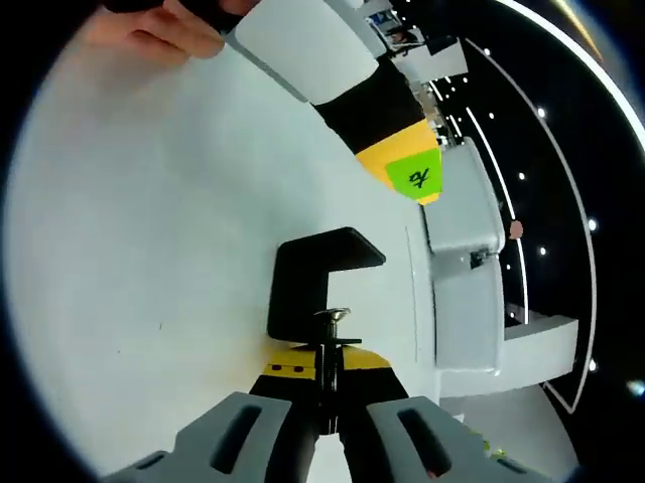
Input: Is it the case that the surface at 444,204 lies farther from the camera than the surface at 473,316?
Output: Yes
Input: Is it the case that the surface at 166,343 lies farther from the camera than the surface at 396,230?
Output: No
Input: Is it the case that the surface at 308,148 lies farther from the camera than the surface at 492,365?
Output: No
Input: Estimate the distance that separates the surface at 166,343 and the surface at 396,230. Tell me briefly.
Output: About 14.2 in apart.
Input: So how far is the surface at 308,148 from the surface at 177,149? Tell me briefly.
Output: It comes to 4.8 in.
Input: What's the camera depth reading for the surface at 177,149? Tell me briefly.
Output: Around 3.1 in.
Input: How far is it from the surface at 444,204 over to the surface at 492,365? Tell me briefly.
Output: Straight line: 23.3 in.
